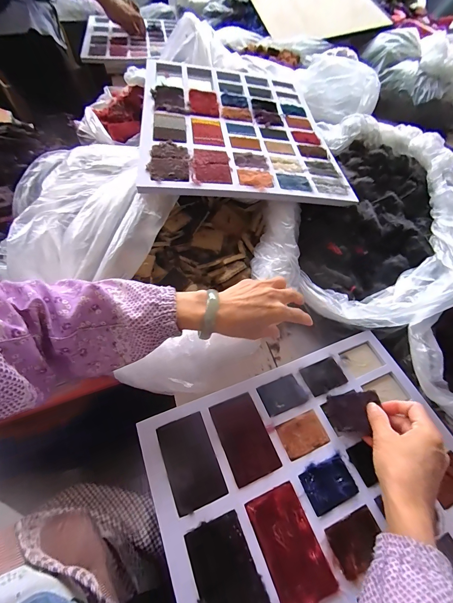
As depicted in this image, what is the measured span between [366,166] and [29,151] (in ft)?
2.585

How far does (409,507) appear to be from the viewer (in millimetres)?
233

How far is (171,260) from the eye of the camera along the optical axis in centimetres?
45.9

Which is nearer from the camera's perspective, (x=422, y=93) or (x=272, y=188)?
(x=272, y=188)

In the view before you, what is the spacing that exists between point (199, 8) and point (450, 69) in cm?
96.7

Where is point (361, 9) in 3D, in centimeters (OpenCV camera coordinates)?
(57.2, -123.6, 116.4)

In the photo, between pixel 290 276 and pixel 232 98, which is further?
pixel 232 98

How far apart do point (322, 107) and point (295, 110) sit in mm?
178

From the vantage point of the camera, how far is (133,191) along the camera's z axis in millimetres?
405

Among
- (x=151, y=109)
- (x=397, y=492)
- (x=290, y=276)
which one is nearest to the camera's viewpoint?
(x=397, y=492)

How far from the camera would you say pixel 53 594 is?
0.552 ft

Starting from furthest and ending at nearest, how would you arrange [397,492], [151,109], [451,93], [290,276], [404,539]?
[451,93], [151,109], [290,276], [397,492], [404,539]

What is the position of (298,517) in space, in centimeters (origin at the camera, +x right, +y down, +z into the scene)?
(7.3, 21.8, 27.8)

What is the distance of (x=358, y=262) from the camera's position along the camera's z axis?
45.2cm

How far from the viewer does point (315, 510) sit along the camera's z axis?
285mm

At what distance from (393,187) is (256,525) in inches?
22.64

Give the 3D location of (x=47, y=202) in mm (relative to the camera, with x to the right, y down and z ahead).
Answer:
(-260, -143, 399)

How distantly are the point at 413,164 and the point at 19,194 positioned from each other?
30.32 inches

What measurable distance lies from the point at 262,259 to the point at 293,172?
0.171m

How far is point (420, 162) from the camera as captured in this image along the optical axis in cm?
52.3

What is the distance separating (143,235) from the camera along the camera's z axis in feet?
1.323

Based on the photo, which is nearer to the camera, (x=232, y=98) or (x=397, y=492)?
(x=397, y=492)

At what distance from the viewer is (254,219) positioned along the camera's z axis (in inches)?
18.74
